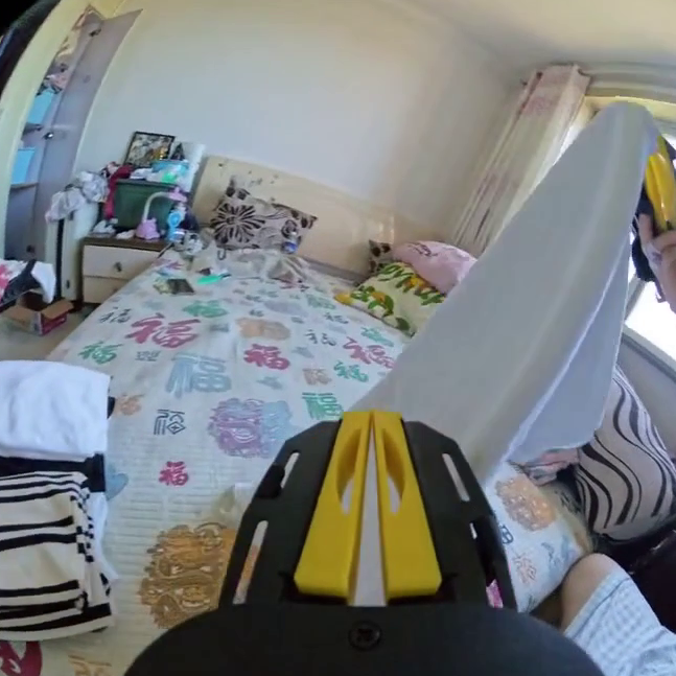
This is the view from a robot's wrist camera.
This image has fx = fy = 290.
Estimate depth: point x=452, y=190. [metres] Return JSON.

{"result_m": 2.9}

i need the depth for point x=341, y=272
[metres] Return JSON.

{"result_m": 2.8}

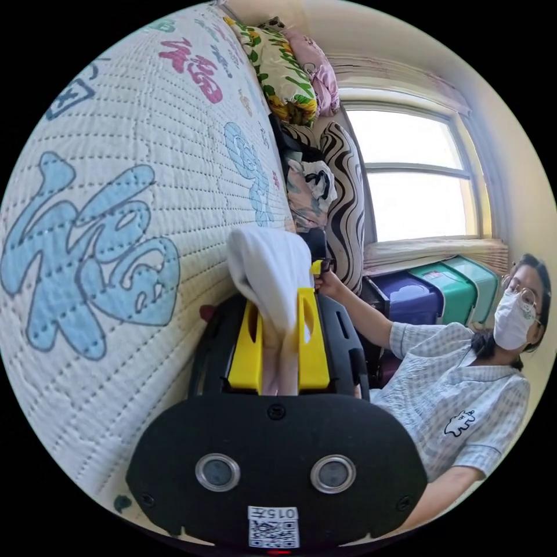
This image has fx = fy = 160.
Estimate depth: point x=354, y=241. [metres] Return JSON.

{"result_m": 0.9}

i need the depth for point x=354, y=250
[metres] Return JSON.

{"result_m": 0.9}

